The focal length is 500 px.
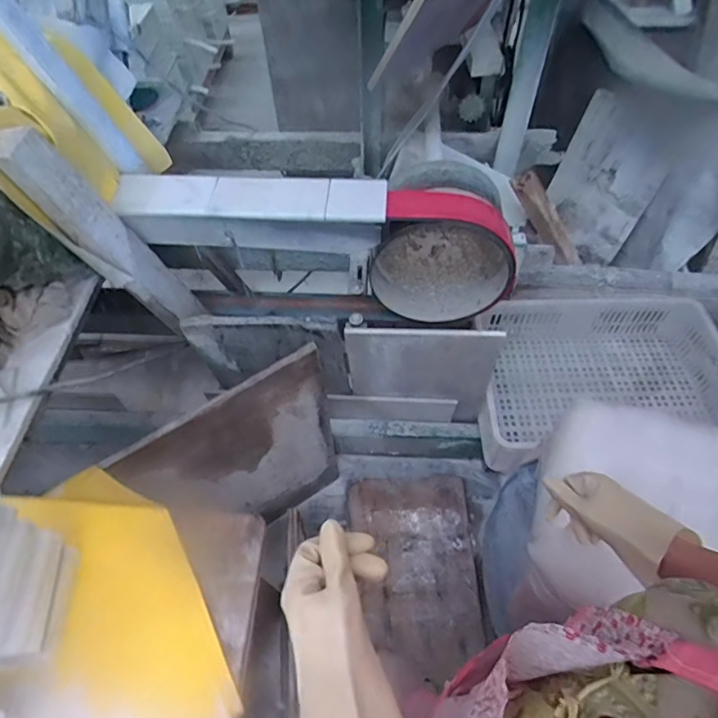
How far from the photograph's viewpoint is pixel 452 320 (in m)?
1.085

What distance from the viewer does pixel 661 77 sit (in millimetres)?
1084

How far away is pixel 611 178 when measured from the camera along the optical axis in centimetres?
156.0

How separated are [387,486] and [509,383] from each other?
43.6 centimetres

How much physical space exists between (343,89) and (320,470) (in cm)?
120.4

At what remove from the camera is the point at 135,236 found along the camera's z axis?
85.6cm

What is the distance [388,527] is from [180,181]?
3.080 feet

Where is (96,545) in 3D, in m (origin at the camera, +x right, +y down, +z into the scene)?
(-0.281, 0.200, 0.530)

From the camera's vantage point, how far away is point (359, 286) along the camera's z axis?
116.2 centimetres

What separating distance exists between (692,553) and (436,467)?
0.990 m

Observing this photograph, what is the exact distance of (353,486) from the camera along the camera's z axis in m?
1.364

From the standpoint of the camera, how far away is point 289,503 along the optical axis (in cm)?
130.9

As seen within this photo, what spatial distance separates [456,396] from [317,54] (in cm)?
109.5

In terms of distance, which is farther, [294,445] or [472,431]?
[472,431]

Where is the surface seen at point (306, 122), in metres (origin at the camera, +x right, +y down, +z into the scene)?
(-0.173, -0.778, 1.629)

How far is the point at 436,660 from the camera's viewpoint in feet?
3.771

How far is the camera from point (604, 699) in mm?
243

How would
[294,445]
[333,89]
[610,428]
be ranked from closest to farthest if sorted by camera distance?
[610,428]
[294,445]
[333,89]

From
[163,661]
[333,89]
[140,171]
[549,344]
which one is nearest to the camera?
[163,661]

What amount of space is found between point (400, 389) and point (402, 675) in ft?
2.123

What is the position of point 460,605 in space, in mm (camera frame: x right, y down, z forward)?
(248, 600, 1205)

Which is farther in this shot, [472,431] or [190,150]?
[190,150]

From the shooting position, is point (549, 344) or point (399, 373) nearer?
point (399, 373)
